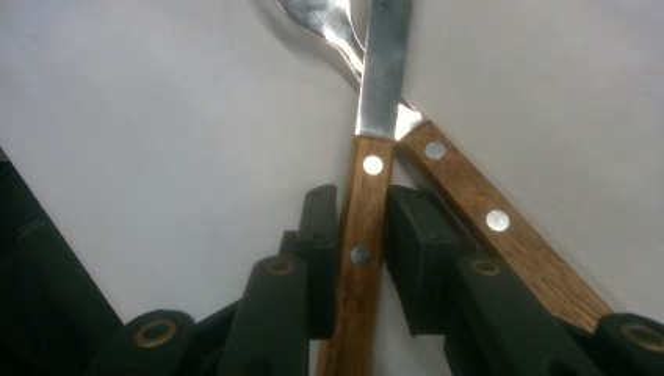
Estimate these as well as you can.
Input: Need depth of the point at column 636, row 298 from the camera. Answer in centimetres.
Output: roughly 10.2 centimetres
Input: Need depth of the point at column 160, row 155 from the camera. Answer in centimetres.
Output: roughly 12.2 centimetres
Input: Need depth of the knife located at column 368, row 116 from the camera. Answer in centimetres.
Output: roughly 10.9 centimetres
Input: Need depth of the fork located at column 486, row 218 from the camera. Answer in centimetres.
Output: roughly 9.3 centimetres
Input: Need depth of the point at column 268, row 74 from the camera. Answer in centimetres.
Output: roughly 12.3 centimetres
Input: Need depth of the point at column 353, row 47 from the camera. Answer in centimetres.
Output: roughly 11.5 centimetres
